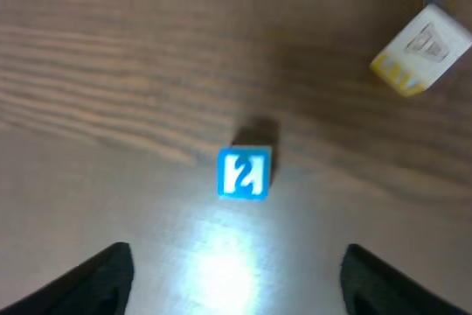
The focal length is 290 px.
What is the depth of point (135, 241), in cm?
21.6
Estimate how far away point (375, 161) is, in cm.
18.1
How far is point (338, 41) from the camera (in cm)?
17.9
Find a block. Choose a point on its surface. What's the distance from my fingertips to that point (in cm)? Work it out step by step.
Where the fingertips would meet: at (232, 258), depth: about 9.5 cm
Block: at (243, 161), depth: about 16.4 cm
Ahead = object depth - fingertip depth = 16.4 - 9.5 = 6.9 cm
Right of the fingertips: about 0.6 cm
Down from the fingertips: about -3.2 cm
Distance = sqrt(ahead^2 + right^2 + down^2) = sqrt(6.9^2 + 0.6^2 + (-3.2)^2) = 7.6 cm
